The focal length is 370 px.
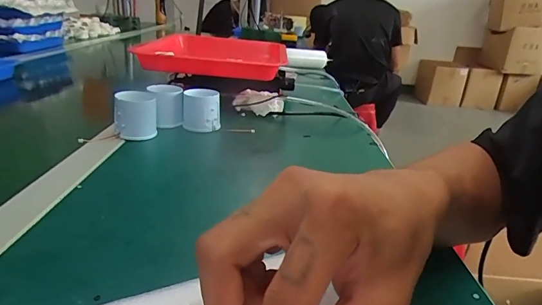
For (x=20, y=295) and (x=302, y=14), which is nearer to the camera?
(x=20, y=295)

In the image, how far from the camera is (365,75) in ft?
5.863

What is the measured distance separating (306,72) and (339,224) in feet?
3.188

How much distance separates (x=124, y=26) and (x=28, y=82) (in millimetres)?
797

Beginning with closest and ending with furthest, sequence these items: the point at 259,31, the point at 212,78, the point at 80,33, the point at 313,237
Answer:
the point at 313,237
the point at 212,78
the point at 80,33
the point at 259,31

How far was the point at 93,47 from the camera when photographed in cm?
135.4

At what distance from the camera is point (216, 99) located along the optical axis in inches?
20.73

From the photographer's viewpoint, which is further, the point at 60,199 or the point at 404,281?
the point at 60,199

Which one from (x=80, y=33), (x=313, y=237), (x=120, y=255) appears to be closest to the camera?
(x=313, y=237)

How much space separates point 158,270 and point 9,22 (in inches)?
40.37

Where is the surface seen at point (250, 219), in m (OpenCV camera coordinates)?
(-0.008, 0.028, 0.155)

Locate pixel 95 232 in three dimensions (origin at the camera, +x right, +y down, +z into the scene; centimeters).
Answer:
(-13.9, 6.3, 29.6)

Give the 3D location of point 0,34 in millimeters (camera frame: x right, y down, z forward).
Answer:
(-697, -305, 966)

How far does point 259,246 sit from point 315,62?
1066 millimetres

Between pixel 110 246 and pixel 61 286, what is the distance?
0.047 m

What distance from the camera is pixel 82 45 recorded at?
1.307 m

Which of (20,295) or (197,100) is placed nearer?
(20,295)

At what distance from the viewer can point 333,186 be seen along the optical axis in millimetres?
149

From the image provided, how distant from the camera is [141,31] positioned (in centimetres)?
180.1

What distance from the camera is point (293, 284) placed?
137 mm

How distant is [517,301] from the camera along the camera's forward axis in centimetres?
77.6

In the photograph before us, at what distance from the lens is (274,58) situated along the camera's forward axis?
91.2 cm

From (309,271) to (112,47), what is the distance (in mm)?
1548
